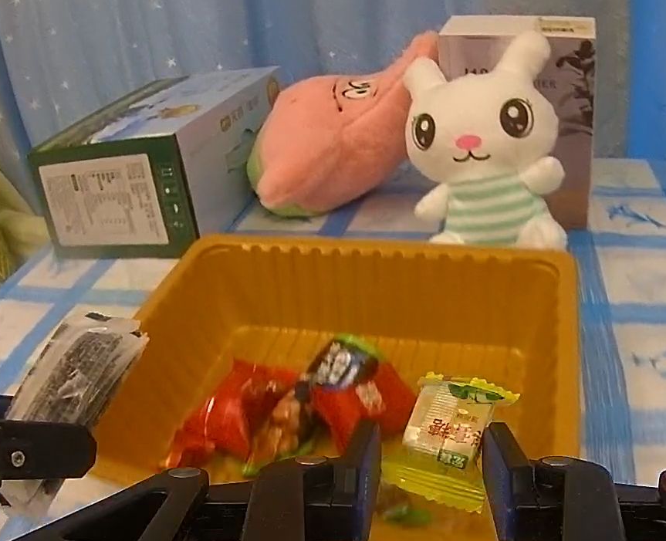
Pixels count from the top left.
Find the distance between the spot at pixel (x=475, y=160) and the camera. Use inches. No need to be exact.
Answer: 16 inches
How do the spot at pixel (x=116, y=111) and the spot at pixel (x=551, y=32) compare, which is closer to the camera?
Answer: the spot at pixel (x=551, y=32)
Along the viewing direction, how far away is the spot at pixel (x=389, y=280)? Use inches. No need to be exact.
Answer: 15 inches
